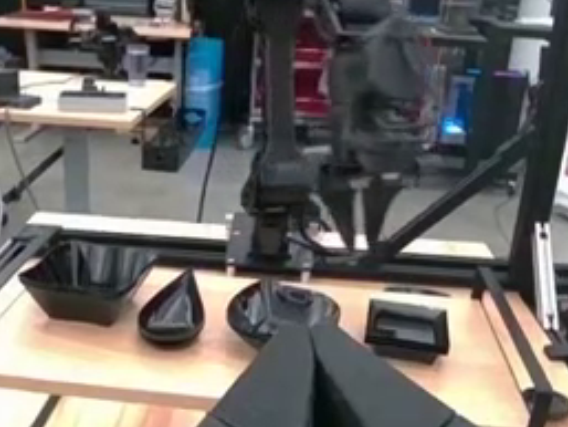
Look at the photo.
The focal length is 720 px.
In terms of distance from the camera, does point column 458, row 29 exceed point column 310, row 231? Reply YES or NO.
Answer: YES.
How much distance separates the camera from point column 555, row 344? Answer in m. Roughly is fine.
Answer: 0.89
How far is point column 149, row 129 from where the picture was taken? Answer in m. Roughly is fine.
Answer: 2.35
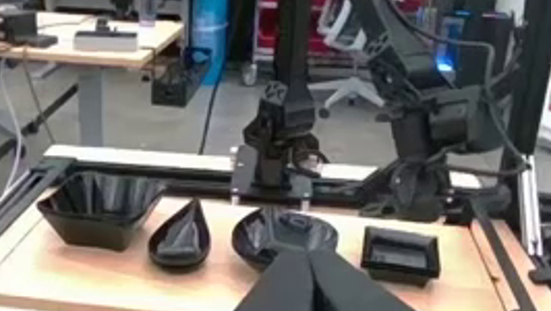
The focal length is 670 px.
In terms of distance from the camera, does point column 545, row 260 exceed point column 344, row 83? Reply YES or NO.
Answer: NO.
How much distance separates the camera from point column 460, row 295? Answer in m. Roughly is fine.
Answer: 0.54
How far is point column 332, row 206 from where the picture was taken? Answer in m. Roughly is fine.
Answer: 1.02
